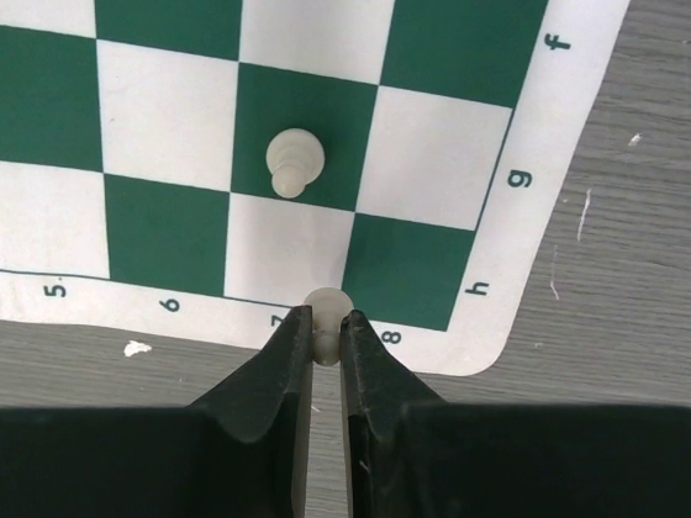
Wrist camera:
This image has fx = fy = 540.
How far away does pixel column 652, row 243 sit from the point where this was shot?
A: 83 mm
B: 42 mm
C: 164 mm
C
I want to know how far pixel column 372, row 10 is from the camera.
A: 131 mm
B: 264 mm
A
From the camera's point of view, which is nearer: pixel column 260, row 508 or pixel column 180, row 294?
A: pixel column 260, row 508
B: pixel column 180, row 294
A
